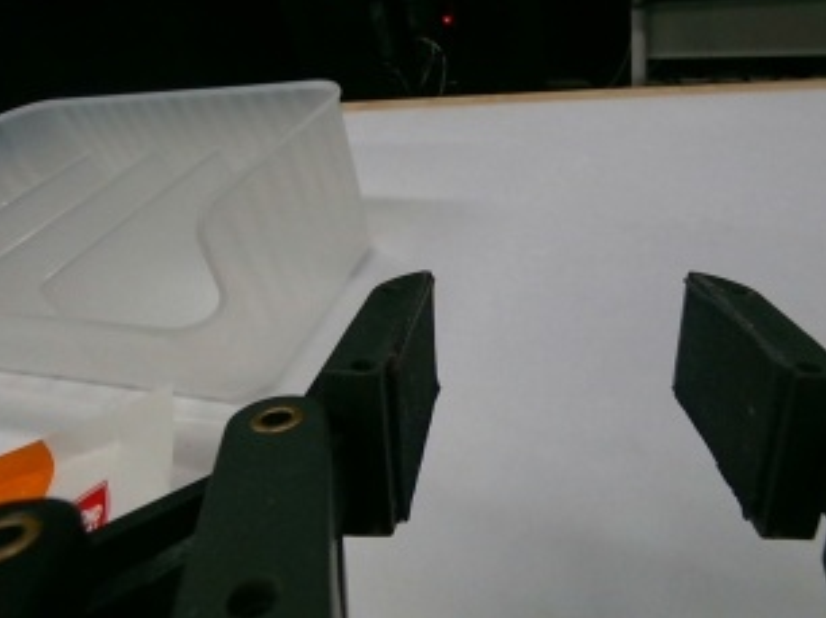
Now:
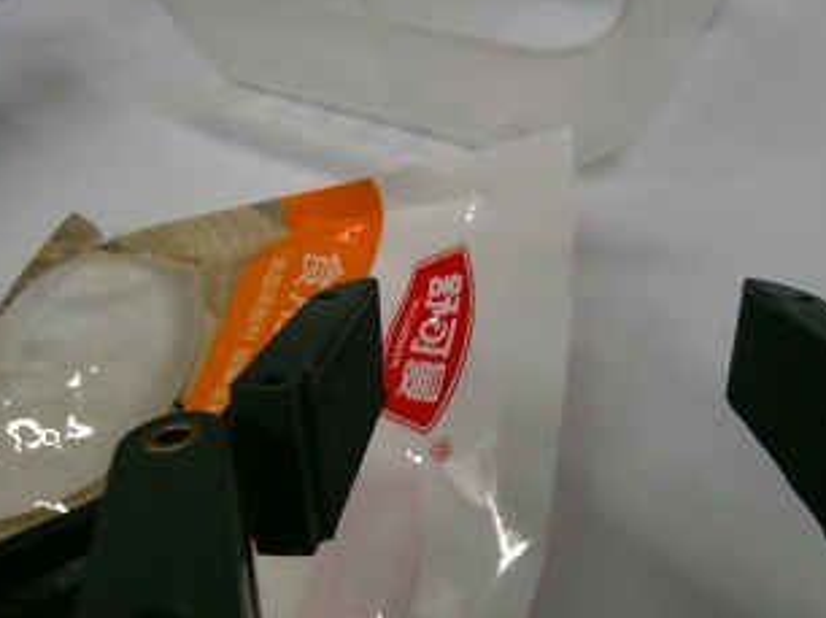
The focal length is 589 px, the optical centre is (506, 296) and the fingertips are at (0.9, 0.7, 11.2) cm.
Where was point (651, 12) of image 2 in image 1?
[258, 288]
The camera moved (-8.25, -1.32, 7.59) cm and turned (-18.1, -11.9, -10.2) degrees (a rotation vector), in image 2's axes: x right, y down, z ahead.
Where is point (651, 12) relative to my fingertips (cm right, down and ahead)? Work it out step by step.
In image 1: (258, 288)
Lens distortion: small
With the camera's turn undone = (258, 288) rotated by (18.1, 11.9, 10.2) degrees = (403, 67)
Shift in x = 403 - 651 = -248 px
Pixels from centre = 403 - 506 = -103 px
Depth = (focal length * move right - pixels from centre * move ahead) / shift = (589 * (-8.25) - (-103) * 7.59) / (-248) = (-4859.25 - (-781.77)) / (-248) = -4077.48 / (-248) = 16.4 cm
Right of the camera = (x - centre x) * depth / focal length = (651 - 506) * 16.4 / 589 = 4.0 cm
Down from the camera = (y - centre y) * depth / focal length = (12 - 296) * 16.4 / 589 = -7.9 cm
Offset = (right, down, depth) - fingertips = (4.0, -7.9, 16.4) - (0.9, 0.7, 11.2) = (3.1, -8.6, 5.2) cm
Between the fingers? no
